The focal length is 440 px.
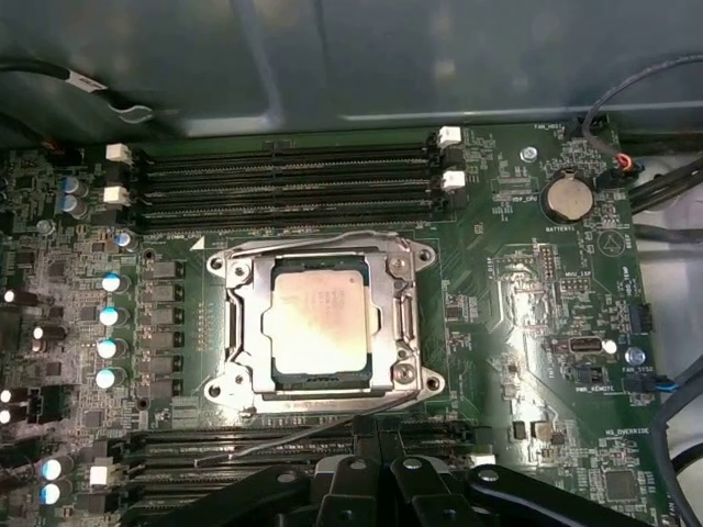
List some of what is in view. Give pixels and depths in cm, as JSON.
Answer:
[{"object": "cpu", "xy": [320, 325], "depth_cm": 18.4}, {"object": "cover", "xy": [401, 318], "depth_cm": 18.6}]

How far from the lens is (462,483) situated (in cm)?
10.9

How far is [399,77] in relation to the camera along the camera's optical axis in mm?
173

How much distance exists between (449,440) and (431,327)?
4.7cm

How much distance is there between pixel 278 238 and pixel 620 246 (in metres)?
0.15

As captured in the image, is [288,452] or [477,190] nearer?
[288,452]

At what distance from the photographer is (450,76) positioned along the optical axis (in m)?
0.17

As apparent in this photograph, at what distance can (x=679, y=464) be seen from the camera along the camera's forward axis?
183mm

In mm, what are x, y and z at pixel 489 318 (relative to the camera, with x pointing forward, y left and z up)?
(191, -62, -22)

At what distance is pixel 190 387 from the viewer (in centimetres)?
18.9

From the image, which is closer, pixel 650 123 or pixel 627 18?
pixel 627 18

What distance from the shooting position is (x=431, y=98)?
189 mm

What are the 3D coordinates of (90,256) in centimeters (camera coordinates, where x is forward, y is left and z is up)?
(20.1, 12.0, 0.6)

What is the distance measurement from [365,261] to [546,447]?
10.9cm

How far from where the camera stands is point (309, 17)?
14.0 centimetres

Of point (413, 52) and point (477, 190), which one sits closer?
point (413, 52)

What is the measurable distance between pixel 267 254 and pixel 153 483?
107 millimetres

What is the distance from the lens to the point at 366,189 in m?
0.20
